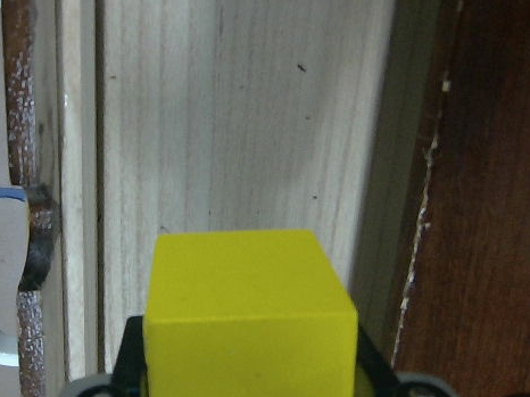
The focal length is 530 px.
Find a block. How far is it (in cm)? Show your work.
Pixel: (249, 330)
Edge pixels: (143, 328), (356, 328)
Span in pixels = 356 − 143 = 213 px
True span ≈ 4.9 cm
Distance = focal length × true span / span in pixels = 530 × 4.9 / 213 = 12.2 cm
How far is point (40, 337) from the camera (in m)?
0.196
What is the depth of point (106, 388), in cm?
11.7
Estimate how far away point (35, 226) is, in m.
0.203
